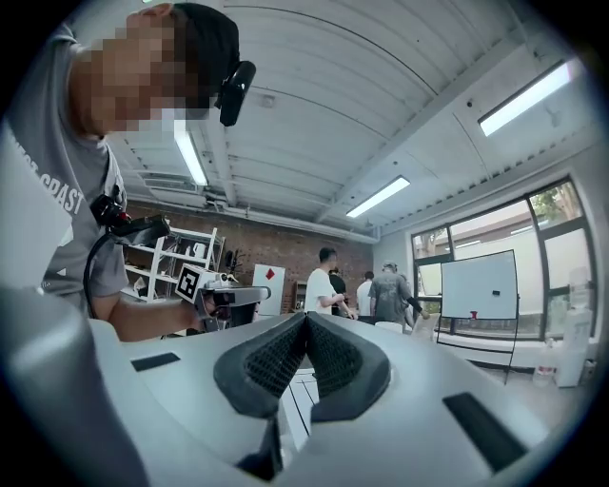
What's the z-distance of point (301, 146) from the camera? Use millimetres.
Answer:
about 1614 mm
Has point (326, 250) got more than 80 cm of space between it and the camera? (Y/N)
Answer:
Y
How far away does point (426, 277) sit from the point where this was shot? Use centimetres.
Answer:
about 261.8 cm
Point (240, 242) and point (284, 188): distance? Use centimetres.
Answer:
about 145.8 cm
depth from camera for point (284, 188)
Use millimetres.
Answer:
about 2528 mm
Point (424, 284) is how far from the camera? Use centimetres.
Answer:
about 262.9 cm
